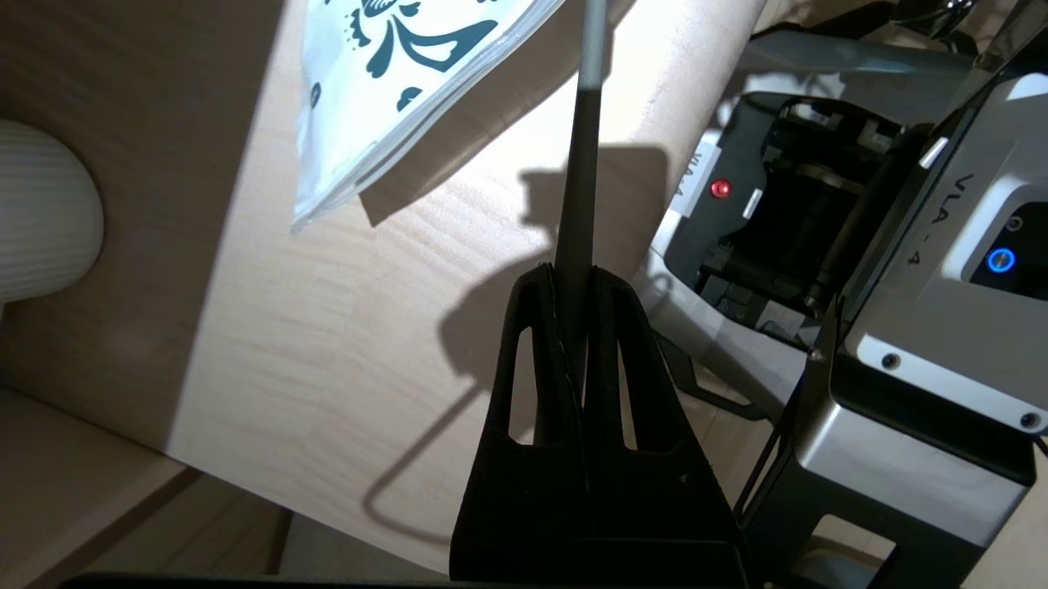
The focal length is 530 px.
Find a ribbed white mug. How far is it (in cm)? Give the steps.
Position in the image: (49, 195)
Edges: (51, 137), (51, 291)
Span in the image = 291 − 137 = 154 px
True span ≈ 7.6 cm
Depth = focal length × true span ÷ span in the image = 530 × 7.6 ÷ 154 = 26.2 cm
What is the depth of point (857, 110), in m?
0.711
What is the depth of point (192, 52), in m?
0.255
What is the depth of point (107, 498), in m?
0.270
